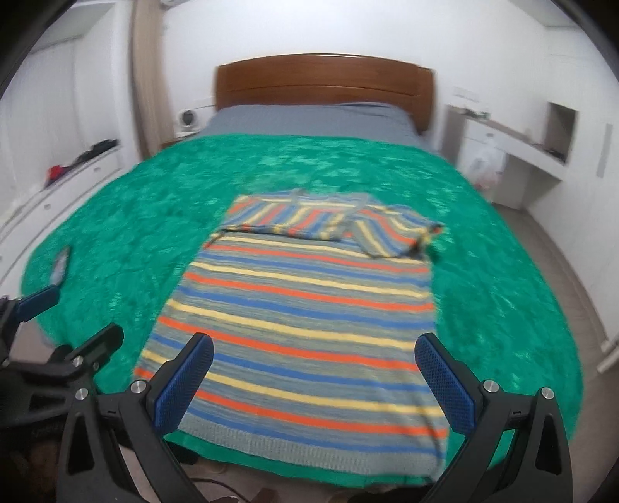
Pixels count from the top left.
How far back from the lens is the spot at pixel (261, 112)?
144.0 centimeters
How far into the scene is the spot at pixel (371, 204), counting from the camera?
51.9 centimeters
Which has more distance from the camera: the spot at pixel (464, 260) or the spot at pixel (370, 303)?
the spot at pixel (464, 260)
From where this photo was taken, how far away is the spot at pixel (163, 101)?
162.6 centimeters
